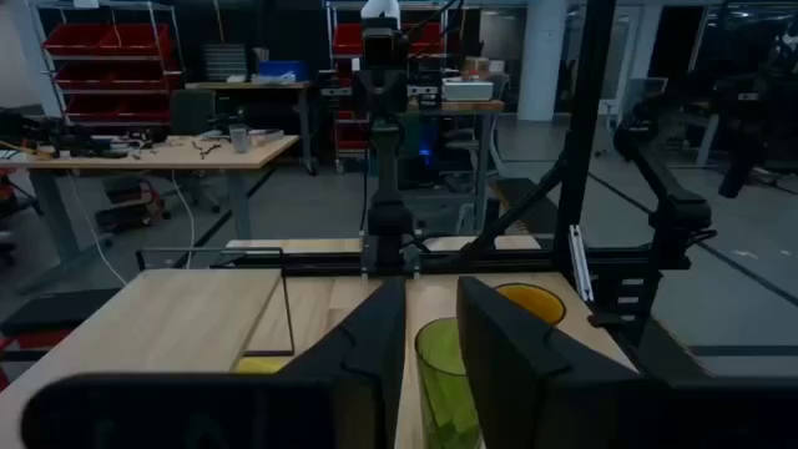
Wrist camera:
The green tumbler at (447, 400) lies to the gripper's right.
The along-axis distance from the fingertips to the green tumbler at (447, 400) works out to nine inches.
In gripper coordinates, the vertical delta from the gripper's pointing axis to the green tumbler at (447, 400) is nine inches down.
